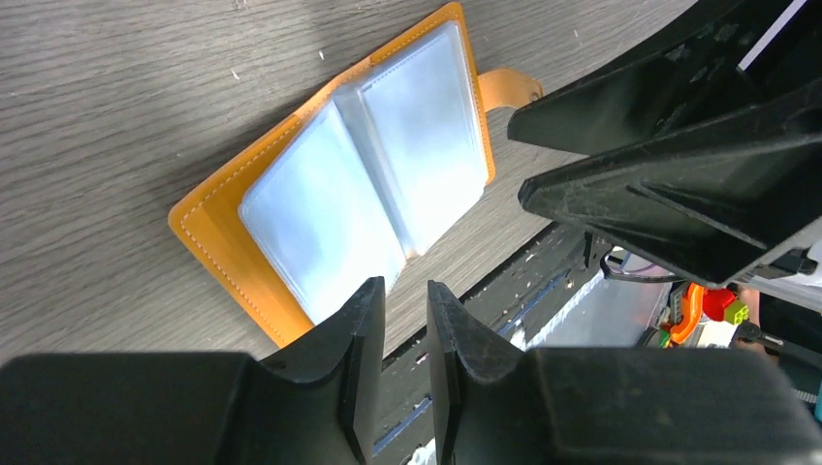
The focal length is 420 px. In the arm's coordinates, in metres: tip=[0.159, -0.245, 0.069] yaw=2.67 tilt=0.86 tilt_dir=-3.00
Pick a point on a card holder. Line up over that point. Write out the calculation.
Card holder: at (369, 142)
Spot straight below the gripper: (337, 248)
Error right in the image ≈ 0.022 m
Error up in the image ≈ 0.040 m
Image right, in the arm's axes = (cos(yaw), sin(yaw)) = (cos(2.67), sin(2.67)) = (-0.891, 0.454)
Image up, in the arm's axes = (-sin(yaw), cos(yaw)) = (-0.454, -0.891)
Move = error right × image right + error up × image up = 0.022 × (-0.891, 0.454) + 0.040 × (-0.454, -0.891) = (-0.038, -0.026) m
Goal = tip + move = (0.159, -0.245) + (-0.038, -0.026) = (0.121, -0.271) m
Length of the move = √((-0.038)² + (-0.026)²) = 0.046 m
Lined up before moving (within 0.02 m)? 0.046 ≥ 0.02, so no
